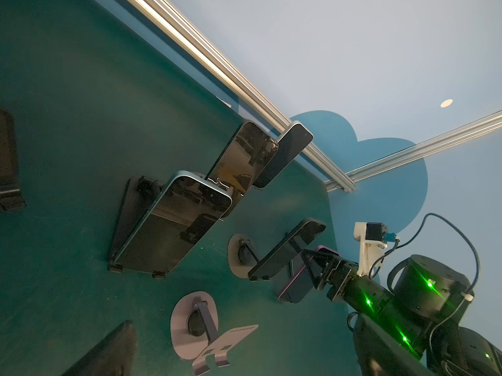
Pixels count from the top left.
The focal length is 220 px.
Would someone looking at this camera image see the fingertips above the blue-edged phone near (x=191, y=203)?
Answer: no
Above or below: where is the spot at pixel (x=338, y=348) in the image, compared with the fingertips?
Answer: below
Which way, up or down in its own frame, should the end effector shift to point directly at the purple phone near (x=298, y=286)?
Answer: down
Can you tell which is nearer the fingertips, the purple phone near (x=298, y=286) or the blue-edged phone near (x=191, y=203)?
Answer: the blue-edged phone
